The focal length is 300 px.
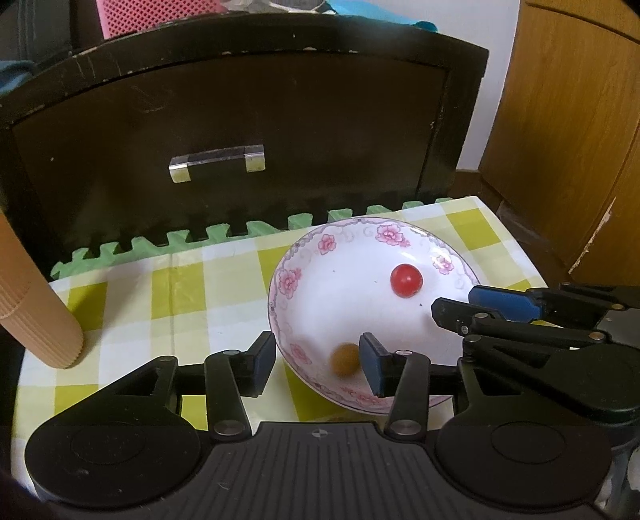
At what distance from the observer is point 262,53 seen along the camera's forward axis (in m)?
0.198

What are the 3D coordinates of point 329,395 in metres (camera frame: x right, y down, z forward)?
(0.007, 0.081, 0.182)

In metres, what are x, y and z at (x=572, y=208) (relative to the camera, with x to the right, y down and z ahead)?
(0.602, -0.148, 0.511)

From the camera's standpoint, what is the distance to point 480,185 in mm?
845

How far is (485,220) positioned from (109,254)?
0.463 meters

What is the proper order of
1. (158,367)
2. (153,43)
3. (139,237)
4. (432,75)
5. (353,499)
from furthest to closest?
(139,237)
(432,75)
(153,43)
(158,367)
(353,499)

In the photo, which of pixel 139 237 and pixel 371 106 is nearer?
pixel 371 106

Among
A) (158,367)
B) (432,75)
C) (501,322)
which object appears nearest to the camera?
(158,367)

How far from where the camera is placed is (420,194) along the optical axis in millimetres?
352

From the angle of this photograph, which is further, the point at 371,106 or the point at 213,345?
the point at 371,106

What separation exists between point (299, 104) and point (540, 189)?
69.8cm

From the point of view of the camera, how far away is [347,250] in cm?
28.7

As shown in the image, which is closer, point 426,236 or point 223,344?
point 223,344

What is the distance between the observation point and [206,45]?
179 millimetres

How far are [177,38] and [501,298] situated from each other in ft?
1.004

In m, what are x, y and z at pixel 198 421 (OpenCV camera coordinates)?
(-0.091, 0.114, 0.192)

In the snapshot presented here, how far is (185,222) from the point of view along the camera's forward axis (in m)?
0.307

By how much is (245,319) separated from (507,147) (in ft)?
2.773

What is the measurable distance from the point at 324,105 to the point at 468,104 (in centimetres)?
16.4

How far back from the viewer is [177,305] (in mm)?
254

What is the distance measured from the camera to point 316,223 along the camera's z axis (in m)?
0.340

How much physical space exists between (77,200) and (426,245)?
1.232 ft

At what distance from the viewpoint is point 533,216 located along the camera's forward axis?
647 mm
